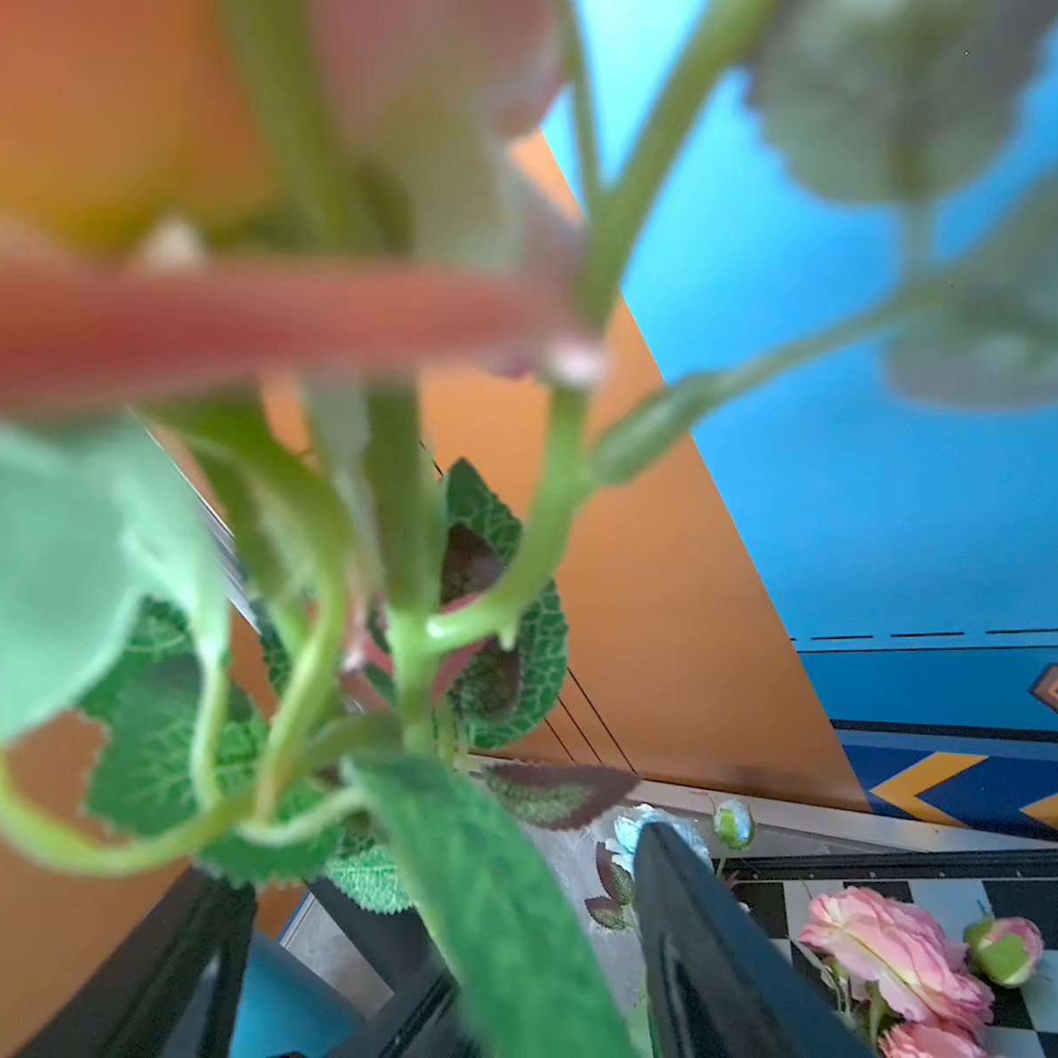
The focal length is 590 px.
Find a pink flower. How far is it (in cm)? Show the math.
Pixel: (887, 942)
Edges: (879, 989), (932, 918)
Size in pixels = √((932 − 879)² + (989 − 918)²) = 89 px
Real size ≈ 4.2 cm
Depth = focal length × real size ÷ size in pixels = 590 × 4.2 ÷ 89 = 27.8 cm
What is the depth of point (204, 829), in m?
0.08
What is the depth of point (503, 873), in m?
0.06
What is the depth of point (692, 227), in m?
0.29
